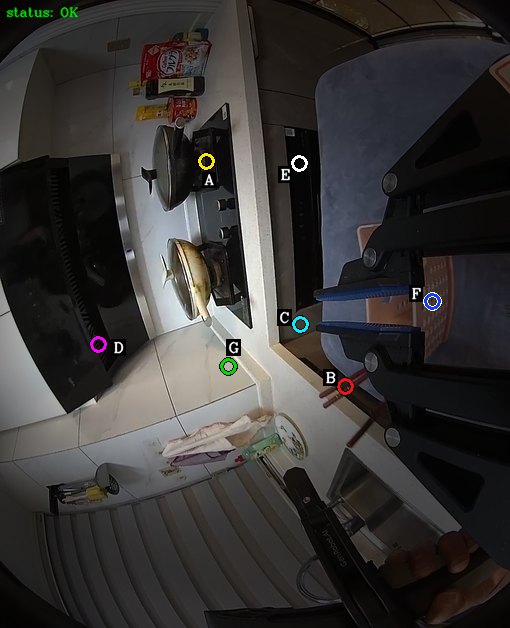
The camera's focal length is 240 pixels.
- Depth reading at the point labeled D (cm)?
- 79.6 cm
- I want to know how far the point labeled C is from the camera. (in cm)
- 83.3 cm
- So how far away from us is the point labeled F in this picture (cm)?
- 24.2 cm
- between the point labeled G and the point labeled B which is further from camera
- The point labeled G
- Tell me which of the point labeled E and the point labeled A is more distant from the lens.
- The point labeled A
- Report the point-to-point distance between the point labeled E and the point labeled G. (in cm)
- 76.3 cm
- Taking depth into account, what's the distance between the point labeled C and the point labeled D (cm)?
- 78.7 cm
